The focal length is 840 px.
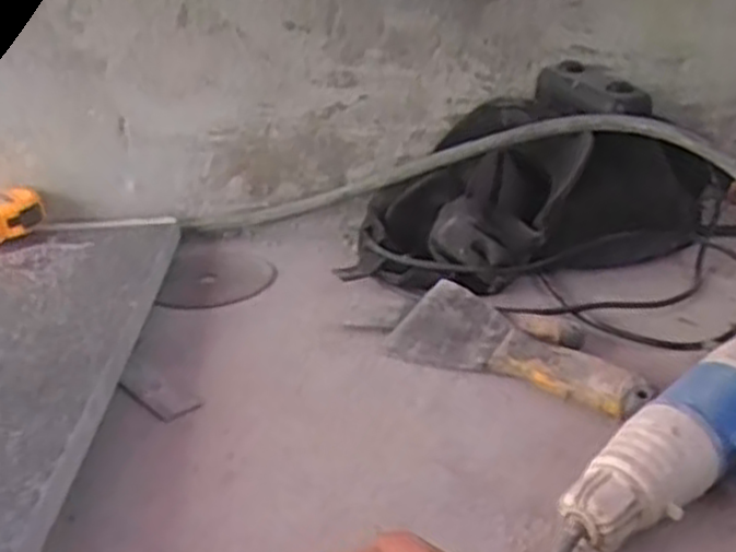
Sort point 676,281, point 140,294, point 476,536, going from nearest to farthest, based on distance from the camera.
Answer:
point 476,536, point 140,294, point 676,281

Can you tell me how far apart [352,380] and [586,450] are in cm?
15.4

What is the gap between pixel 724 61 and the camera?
742 millimetres

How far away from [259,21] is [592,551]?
0.511 m

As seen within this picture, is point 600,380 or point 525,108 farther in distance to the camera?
point 525,108

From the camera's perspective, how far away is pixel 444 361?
1.775 ft

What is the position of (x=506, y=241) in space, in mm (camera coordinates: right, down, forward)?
(105, -26, 626)

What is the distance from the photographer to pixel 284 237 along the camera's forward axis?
765 millimetres

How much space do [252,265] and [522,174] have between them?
9.34 inches

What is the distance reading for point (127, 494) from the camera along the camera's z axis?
1.445ft

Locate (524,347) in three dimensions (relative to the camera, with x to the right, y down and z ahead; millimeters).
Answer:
(98, 44, 518)

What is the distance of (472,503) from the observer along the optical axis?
16.41 inches

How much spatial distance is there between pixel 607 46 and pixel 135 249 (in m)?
0.441

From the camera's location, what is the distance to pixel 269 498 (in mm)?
427

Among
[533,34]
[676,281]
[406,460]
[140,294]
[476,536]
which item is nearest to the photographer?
[476,536]

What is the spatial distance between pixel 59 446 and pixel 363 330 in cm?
22.7

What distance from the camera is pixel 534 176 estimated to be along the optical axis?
67.7 centimetres

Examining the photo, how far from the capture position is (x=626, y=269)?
2.185 ft

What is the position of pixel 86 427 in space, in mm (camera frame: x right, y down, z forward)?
(-143, 78, 438)

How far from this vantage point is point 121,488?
44.5cm

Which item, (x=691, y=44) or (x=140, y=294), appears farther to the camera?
(x=691, y=44)

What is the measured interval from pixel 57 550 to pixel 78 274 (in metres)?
0.273

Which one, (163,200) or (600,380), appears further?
(163,200)
